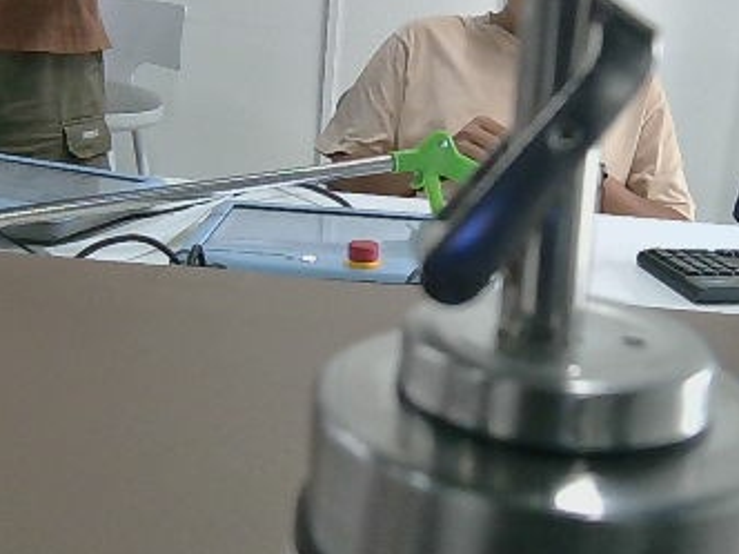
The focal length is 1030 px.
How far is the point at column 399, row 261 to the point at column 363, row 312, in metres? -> approx 0.356 metres
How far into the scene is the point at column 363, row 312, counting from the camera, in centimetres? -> Depth: 62.5 centimetres.
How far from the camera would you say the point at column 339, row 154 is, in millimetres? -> The depth is 1736 millimetres.
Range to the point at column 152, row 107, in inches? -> Roughly 88.9 inches.
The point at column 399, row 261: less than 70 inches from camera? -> Yep.
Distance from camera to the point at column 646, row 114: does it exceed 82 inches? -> Nope.
